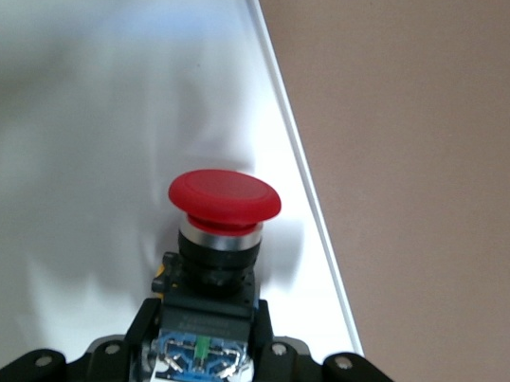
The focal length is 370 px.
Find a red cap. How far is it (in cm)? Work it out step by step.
Pixel: (226, 203)
Edges: (173, 202), (280, 202)
Span in pixels = 280 - 173 = 107 px
Actual span ≈ 3.8 cm
Distance from the camera = focal length * actual span / span in pixels = 370 * 3.8 / 107 = 13.1 cm
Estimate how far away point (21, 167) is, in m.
0.167
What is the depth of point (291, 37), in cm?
17.0
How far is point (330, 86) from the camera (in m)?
0.176
